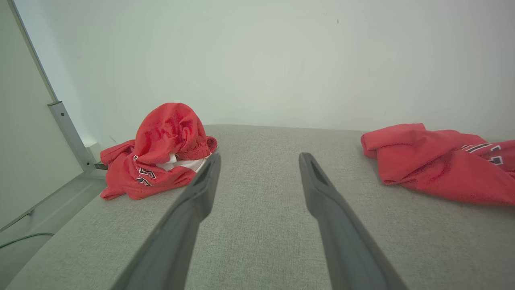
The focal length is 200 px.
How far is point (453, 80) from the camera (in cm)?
52.8
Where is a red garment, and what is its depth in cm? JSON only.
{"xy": [444, 162], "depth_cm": 27.0}
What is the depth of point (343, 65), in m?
0.564
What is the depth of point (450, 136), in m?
0.258
